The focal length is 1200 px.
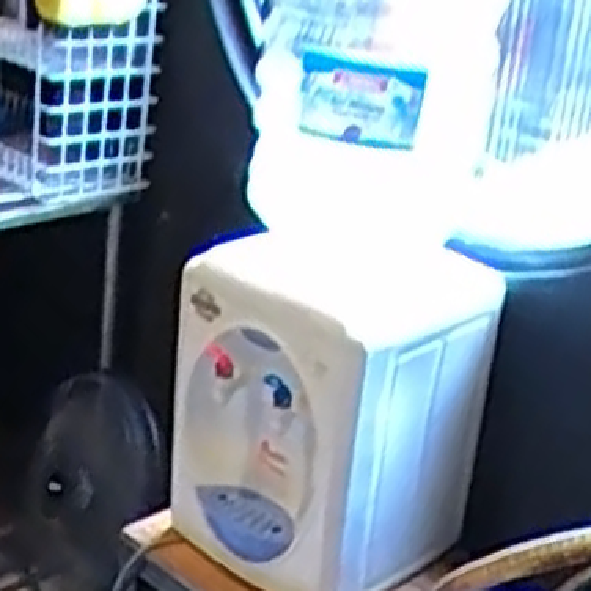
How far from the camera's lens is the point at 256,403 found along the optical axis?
4.895ft

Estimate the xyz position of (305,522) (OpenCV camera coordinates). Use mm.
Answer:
(13, 286, 1505)

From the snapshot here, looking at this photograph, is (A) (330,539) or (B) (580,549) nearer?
(B) (580,549)

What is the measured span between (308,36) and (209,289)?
343 millimetres

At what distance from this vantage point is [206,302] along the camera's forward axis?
1.464 m

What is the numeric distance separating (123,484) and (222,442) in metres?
0.280

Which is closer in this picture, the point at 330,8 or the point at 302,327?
the point at 330,8

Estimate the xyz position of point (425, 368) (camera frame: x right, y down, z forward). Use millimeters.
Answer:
(158, 90, 1479)

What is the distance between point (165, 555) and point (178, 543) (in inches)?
0.97

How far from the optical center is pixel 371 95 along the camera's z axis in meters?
1.263

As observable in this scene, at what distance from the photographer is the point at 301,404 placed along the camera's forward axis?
1427 mm

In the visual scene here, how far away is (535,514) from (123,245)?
79.1 cm

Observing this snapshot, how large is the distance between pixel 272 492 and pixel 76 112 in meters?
0.617

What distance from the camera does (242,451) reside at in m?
1.559

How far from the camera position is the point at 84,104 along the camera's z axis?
1.736m

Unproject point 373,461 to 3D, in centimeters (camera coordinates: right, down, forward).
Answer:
(9.3, 19.9, 143.8)

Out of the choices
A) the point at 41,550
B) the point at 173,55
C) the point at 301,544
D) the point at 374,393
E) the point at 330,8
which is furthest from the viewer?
the point at 41,550

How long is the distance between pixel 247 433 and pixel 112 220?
582 millimetres

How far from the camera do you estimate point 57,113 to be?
1.733 metres

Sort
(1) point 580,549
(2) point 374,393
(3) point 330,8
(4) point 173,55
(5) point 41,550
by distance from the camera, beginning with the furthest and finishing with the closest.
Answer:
(5) point 41,550, (4) point 173,55, (2) point 374,393, (3) point 330,8, (1) point 580,549

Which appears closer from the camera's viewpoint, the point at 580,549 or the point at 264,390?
the point at 580,549

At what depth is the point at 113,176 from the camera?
1842 millimetres

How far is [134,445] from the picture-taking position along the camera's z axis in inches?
70.63
